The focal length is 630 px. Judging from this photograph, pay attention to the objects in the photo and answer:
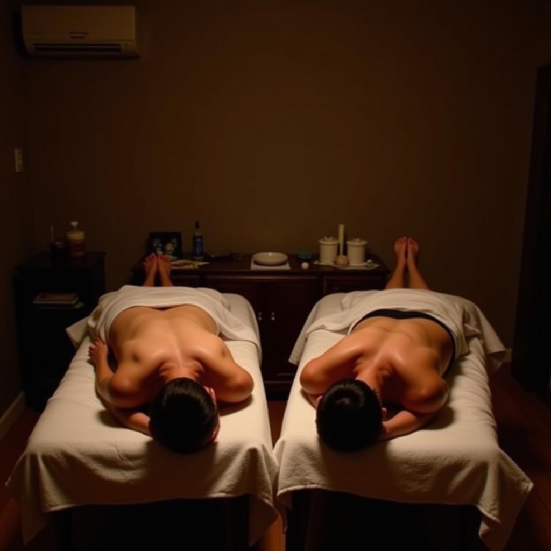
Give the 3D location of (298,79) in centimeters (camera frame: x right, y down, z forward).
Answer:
(13, -107, 346)

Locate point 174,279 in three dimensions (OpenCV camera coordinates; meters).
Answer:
(-0.52, 0.02, 3.26)

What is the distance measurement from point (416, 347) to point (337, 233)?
169 cm

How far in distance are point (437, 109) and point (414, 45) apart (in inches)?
14.4

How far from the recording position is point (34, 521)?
1.78 meters

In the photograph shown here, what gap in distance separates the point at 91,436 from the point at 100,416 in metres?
0.12

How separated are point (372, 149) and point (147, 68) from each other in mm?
1310

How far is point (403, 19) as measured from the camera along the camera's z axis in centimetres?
339

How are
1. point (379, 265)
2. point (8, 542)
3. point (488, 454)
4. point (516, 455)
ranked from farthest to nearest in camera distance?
point (379, 265)
point (516, 455)
point (8, 542)
point (488, 454)

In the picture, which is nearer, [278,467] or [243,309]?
[278,467]

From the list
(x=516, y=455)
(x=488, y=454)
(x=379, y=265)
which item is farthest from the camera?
(x=379, y=265)

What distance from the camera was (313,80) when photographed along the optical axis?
3.46 metres

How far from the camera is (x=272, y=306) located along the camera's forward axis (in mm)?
3305

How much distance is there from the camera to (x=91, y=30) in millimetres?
3203

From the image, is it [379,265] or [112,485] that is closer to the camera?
[112,485]

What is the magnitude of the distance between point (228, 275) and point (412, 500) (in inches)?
68.2

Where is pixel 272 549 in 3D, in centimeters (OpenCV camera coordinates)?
(-1, 95, 219)

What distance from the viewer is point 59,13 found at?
10.5ft

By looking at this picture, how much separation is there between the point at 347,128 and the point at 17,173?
5.85 ft

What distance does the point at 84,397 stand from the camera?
200cm

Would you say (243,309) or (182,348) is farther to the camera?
(243,309)

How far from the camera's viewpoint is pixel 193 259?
3.49 metres

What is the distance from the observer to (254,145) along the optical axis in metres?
3.54
